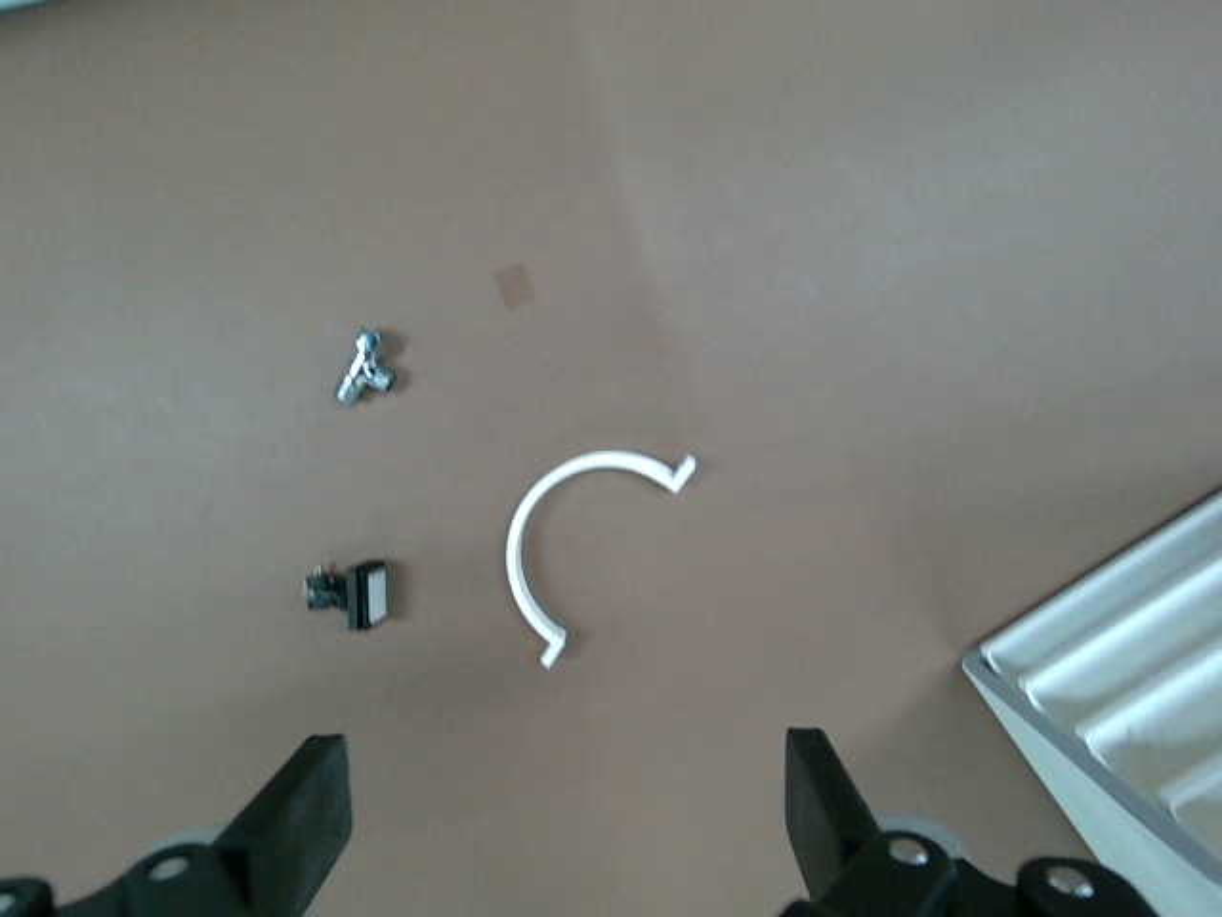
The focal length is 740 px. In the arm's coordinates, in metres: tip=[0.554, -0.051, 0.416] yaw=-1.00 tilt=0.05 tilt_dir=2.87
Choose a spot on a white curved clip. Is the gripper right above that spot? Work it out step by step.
White curved clip: pixel (613, 459)
Going straight down, the gripper lands at: (624, 480)
Error right in the picture ≈ -0.008 m
Error up in the picture ≈ 0.018 m
Picture right, in the arm's axes = (cos(yaw), sin(yaw)) = (cos(-1.00), sin(-1.00)) = (0.540, -0.841)
Picture up, in the arm's axes = (-sin(yaw), cos(yaw)) = (0.841, 0.540)
Move = error right × picture right + error up × picture up = -0.008 × (0.540, -0.841) + 0.018 × (0.841, 0.540) = (0.011, 0.016) m
Goal = tip + move = (0.554, -0.051) + (0.011, 0.016) = (0.565, -0.035) m
Distance to move = √(0.011² + 0.016²) = 0.019 m
Lined up (within 0.02 m)? 0.019 < 0.02, so yes
